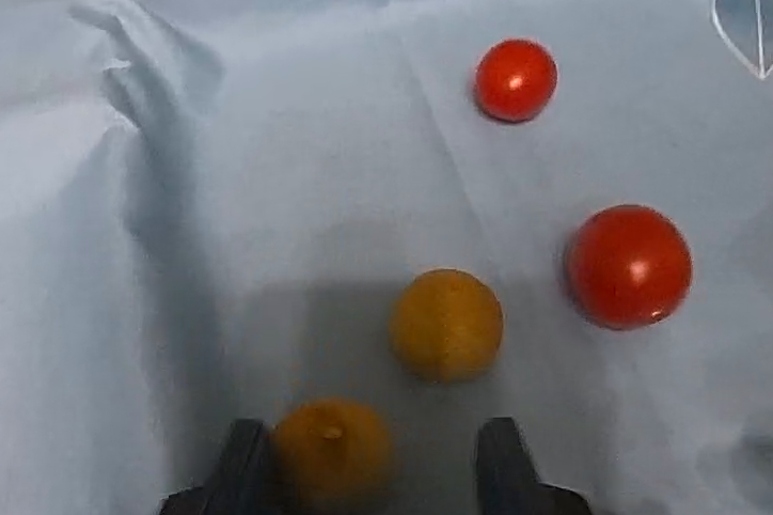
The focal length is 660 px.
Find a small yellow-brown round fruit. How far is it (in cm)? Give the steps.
Location: (444, 327)
Edge pixels: (390, 325), (503, 325)
Size in the image = 503 - 390 = 113 px
Actual size ≈ 2.6 cm
Depth = focal length * actual size / size in the image = 660 * 2.6 / 113 = 15.2 cm
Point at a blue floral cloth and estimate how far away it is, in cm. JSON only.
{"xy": [94, 149], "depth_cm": 16.3}
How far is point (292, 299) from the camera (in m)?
0.168
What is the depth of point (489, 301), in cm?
14.9
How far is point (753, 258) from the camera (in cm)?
17.4
